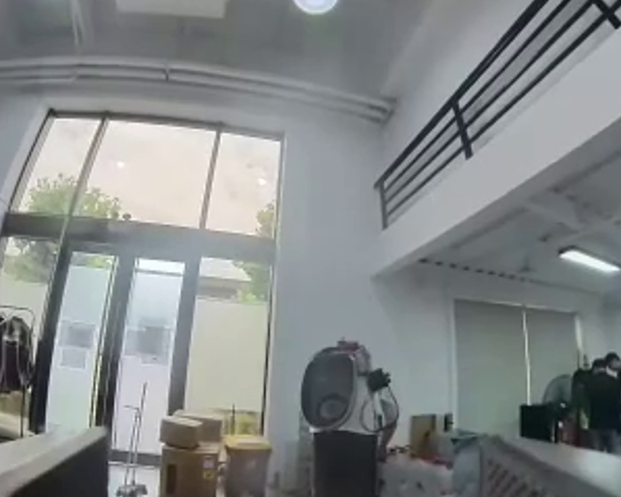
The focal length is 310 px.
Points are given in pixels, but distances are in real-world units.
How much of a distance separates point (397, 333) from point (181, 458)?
8.705 feet

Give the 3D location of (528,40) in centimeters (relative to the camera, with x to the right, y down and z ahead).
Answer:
(163.3, -158.0, 191.5)

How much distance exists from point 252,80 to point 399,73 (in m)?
1.91

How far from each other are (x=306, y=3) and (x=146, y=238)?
3199 mm

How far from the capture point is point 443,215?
8.537 ft

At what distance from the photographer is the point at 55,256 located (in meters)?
3.01

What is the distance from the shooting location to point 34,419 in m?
2.32

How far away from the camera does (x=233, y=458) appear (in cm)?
220.0

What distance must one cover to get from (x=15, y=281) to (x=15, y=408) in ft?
4.95

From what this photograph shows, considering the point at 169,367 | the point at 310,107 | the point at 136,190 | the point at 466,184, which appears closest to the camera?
the point at 466,184

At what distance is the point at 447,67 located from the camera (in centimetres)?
310.0

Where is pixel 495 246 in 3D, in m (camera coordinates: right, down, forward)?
(2.069, -0.060, 3.289)

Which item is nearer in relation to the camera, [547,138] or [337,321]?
[547,138]

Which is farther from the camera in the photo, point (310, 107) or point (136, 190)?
point (310, 107)

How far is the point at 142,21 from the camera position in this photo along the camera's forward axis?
3682 mm

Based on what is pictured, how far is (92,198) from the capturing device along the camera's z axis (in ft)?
11.14

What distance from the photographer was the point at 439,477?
2177 millimetres

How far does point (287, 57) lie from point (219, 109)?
135.2cm

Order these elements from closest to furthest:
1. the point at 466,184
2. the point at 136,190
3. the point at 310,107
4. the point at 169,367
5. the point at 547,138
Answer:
the point at 547,138, the point at 466,184, the point at 169,367, the point at 136,190, the point at 310,107

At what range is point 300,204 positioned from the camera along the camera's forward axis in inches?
150.38

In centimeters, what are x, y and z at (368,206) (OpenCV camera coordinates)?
(75.5, -54.4, 406.9)

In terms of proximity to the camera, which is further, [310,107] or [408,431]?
[310,107]

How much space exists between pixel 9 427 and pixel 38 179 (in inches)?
122.48
